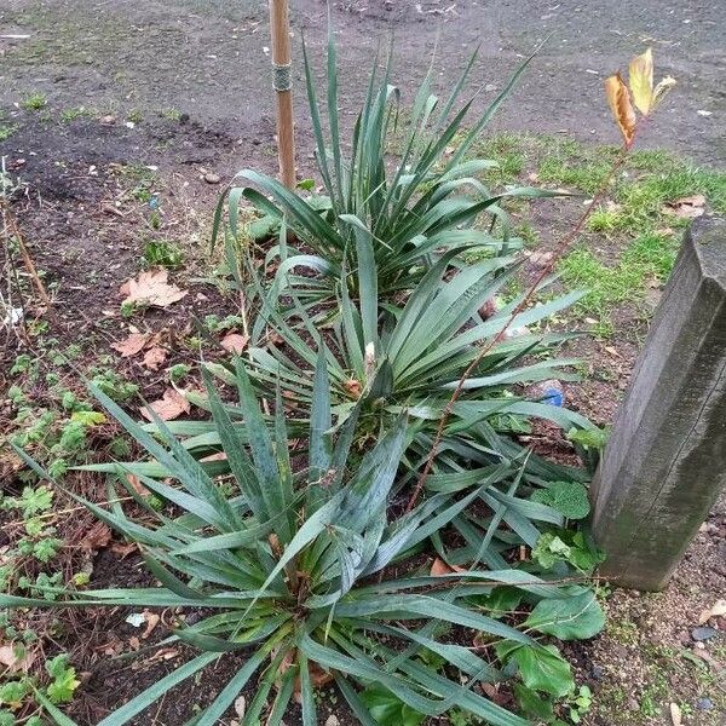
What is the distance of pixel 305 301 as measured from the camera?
2344mm

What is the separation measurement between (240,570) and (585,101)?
3.27m

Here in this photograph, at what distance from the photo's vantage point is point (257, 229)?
105 inches

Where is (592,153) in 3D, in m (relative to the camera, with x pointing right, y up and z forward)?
(1.10, 1.00, 3.30)

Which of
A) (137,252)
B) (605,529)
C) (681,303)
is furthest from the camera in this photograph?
(137,252)

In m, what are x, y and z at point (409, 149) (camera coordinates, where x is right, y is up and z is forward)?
(0.15, 0.68, 2.20)

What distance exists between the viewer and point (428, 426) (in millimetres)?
1777

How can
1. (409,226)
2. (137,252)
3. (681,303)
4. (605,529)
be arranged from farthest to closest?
1. (137,252)
2. (409,226)
3. (605,529)
4. (681,303)

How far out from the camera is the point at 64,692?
1.51 m

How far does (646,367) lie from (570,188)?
1.86 meters

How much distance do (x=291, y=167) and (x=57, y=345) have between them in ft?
3.41

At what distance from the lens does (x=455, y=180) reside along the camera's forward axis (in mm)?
2195

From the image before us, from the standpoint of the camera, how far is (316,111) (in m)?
2.24

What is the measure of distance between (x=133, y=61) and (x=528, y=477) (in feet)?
11.3

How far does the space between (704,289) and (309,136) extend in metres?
2.58

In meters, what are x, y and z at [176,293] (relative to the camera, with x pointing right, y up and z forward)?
(-0.68, 0.25, 2.50)

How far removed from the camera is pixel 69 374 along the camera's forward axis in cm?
223

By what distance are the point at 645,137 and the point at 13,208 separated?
2945 millimetres

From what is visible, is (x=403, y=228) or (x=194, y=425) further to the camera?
(x=403, y=228)

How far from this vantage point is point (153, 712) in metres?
1.53

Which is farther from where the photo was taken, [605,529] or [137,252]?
[137,252]

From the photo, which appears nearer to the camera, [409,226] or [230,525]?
[230,525]

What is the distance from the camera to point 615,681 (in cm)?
158
